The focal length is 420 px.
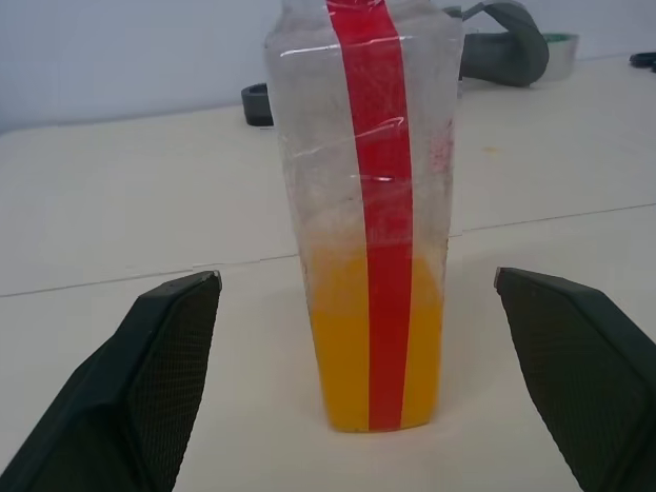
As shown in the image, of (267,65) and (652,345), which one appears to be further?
(267,65)

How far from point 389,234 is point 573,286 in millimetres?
46

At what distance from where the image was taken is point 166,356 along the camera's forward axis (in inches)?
2.70

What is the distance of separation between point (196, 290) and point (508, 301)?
0.233ft

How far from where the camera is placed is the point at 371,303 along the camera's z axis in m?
0.12

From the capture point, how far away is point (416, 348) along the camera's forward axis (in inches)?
5.21

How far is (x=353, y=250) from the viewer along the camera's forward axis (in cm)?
11.4

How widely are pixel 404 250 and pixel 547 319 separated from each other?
4.3cm

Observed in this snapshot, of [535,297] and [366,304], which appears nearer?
[535,297]

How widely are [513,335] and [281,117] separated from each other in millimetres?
75

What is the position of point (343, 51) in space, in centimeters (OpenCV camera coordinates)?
(0.4, -4.4, 9.3)

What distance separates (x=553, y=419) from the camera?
79 mm

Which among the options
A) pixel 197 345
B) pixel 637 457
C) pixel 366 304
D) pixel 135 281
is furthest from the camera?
pixel 135 281

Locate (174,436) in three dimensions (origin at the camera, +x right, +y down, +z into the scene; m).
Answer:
(-0.027, 0.033, 0.071)

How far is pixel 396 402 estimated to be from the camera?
0.14 m

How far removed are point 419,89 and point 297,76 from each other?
0.094 ft

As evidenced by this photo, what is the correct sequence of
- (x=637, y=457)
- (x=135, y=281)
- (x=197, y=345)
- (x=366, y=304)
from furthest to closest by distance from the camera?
(x=135, y=281), (x=366, y=304), (x=197, y=345), (x=637, y=457)

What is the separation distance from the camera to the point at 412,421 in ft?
0.49

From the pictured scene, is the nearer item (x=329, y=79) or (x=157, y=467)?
(x=157, y=467)

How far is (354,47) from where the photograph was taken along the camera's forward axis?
0.306 ft

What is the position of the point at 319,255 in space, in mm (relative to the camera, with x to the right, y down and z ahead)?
(-2, 3, 116)

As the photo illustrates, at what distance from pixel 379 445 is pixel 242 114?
446 mm

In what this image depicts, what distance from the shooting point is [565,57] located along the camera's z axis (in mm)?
504
